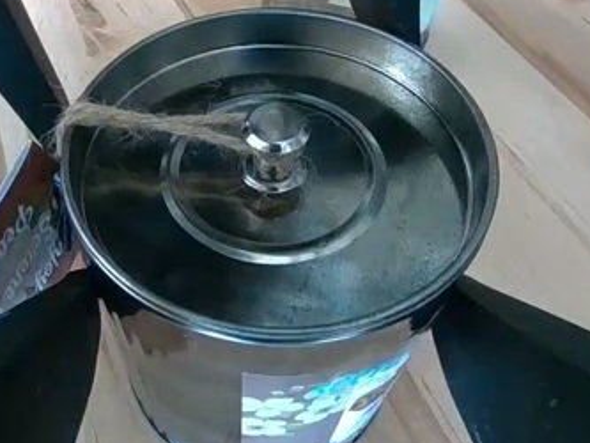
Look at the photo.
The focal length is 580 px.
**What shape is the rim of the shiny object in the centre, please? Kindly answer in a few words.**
Round, like a circle

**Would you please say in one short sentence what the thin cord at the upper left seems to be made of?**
It seems to be made of a rough natural fibre, such as jute.

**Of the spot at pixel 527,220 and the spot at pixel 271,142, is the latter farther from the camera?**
Nope.

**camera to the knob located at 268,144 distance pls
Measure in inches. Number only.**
3.8

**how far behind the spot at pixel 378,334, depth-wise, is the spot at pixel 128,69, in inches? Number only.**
0.9

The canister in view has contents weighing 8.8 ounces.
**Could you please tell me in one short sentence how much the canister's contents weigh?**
The canister's contents weigh 8.8 ounces.

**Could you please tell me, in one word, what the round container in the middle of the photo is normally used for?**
Storage

